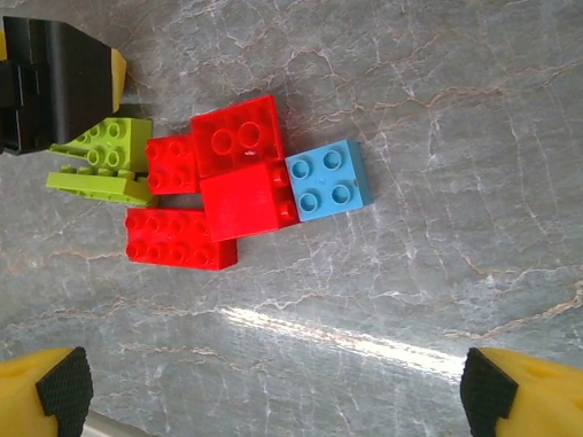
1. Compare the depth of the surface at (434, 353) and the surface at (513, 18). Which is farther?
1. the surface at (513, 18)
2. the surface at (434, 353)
2
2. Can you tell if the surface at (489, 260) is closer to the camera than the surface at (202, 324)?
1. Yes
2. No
1
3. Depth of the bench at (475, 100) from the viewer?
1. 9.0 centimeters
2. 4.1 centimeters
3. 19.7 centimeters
3
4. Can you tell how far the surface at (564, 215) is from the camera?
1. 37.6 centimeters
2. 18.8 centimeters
2
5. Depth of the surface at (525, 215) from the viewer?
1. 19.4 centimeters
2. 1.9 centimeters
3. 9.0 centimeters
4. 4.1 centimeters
1
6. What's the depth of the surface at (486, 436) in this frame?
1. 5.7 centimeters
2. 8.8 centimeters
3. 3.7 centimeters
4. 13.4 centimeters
2
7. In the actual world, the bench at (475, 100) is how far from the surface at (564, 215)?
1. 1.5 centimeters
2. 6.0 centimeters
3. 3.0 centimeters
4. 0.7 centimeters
2
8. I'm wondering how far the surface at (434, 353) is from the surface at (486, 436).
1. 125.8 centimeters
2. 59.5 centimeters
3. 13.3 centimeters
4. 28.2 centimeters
3
